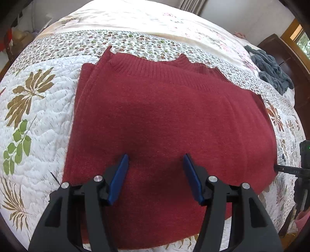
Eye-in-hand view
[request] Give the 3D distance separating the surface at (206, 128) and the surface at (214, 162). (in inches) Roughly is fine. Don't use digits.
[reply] two inches
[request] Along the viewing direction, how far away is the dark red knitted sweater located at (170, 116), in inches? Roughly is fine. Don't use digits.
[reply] six inches
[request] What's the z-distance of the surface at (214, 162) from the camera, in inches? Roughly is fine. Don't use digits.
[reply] five inches
